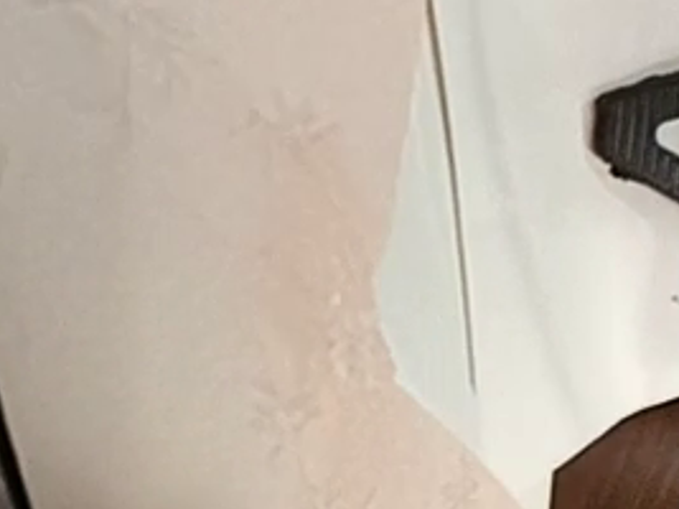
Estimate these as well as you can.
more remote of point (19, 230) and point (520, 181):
point (520, 181)
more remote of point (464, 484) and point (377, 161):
point (464, 484)
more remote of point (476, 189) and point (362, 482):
point (476, 189)
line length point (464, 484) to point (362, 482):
37 mm
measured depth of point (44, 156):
91 mm
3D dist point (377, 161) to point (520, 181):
54 mm
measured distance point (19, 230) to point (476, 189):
104 mm
